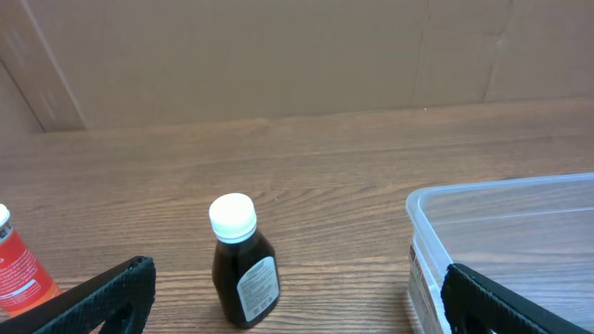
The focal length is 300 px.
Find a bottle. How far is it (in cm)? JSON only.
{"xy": [244, 265], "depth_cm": 20.8}
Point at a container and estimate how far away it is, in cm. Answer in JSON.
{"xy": [510, 227], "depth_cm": 24.8}
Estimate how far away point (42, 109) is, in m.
0.586
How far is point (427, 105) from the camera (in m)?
0.601
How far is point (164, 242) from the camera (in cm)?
32.9
